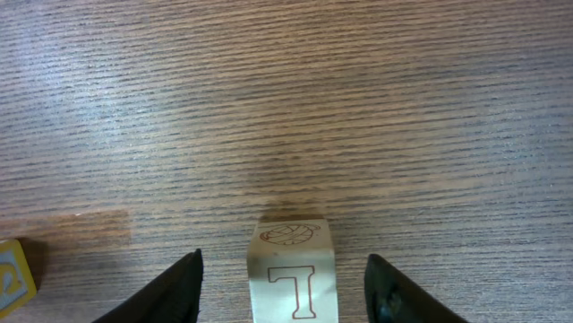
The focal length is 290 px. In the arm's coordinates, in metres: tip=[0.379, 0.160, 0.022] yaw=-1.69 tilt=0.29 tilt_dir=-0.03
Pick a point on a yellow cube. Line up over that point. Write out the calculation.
Yellow cube: pixel (16, 282)
Going straight down, the gripper lands at: (283, 263)
Offset right in the image ≈ -0.120 m
Offset up in the image ≈ -0.025 m
Image right, in the arm's axes = (cos(yaw), sin(yaw)) = (cos(-1.69), sin(-1.69)) = (-0.119, -0.993)
Image up, in the arm's axes = (-sin(yaw), cos(yaw)) = (0.993, -0.119)
Move = offset right * image right + offset up * image up = -0.120 * (-0.119, -0.993) + (-0.025) * (0.993, -0.119) = (-0.011, 0.122) m
Goal = tip + move = (0.379, 0.160) + (-0.011, 0.122) = (0.368, 0.282) m
Distance to move = sqrt((-0.011)^2 + 0.122^2) = 0.122 m
Lined up to begin with (within 0.02 m)? 0.122 >= 0.02, so no
